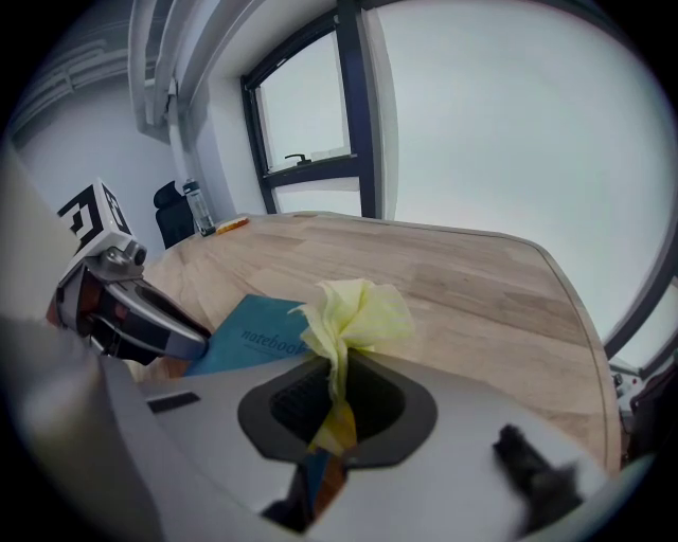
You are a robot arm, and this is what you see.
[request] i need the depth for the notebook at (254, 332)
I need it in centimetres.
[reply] 13.6 centimetres
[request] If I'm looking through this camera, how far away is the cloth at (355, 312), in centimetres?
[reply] 10.6 centimetres
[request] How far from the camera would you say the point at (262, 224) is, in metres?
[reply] 0.523 metres
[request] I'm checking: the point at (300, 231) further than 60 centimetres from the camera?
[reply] no
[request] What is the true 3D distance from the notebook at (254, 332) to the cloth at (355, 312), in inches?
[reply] 4.0 inches
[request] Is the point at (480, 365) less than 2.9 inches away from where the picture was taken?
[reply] no
